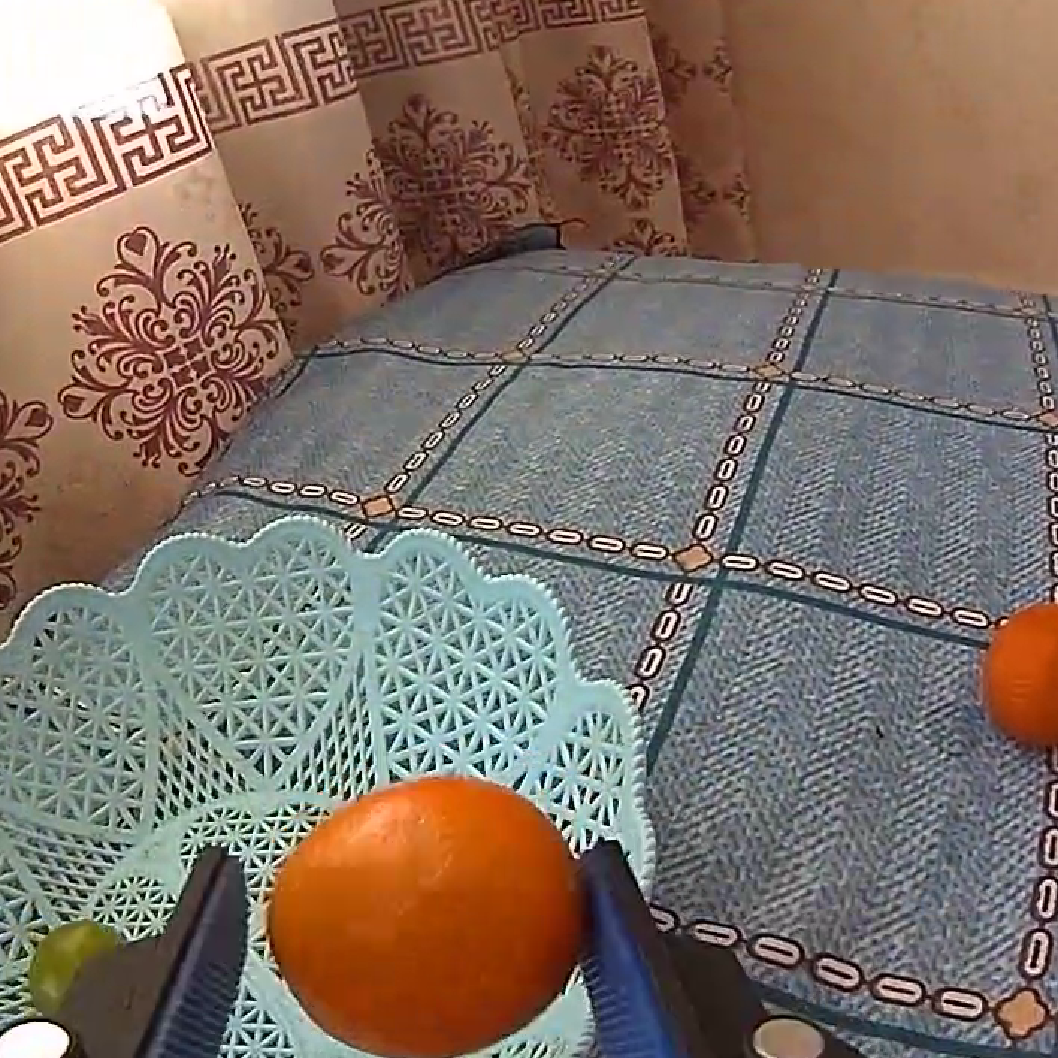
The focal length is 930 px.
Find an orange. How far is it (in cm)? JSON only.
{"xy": [431, 912], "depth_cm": 9.9}
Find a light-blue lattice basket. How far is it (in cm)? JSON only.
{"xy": [272, 676], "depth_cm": 27.0}
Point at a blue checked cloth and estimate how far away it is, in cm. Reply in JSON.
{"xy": [779, 493], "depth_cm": 30.3}
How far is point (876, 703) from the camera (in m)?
0.235
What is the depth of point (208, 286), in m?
0.432
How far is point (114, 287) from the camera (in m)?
0.408
